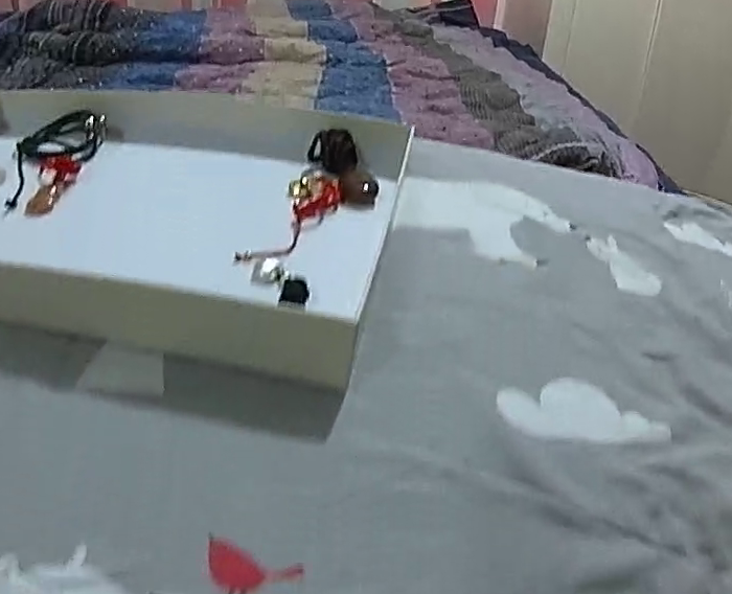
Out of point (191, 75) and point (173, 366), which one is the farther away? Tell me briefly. Point (191, 75), it's more distant.
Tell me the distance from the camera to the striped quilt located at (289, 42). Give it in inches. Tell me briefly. Looks like 63.0 inches.
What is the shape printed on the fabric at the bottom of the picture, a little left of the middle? A red bird
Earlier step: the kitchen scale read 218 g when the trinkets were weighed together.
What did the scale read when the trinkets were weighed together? 218 g
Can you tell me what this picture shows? A shallow white box holding a few corded trinkets sits on a grey patterned sheet, with a striped quilt behind it.
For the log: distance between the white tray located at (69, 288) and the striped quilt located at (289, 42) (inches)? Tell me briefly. ~59.8 inches
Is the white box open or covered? The white box is open at the top.
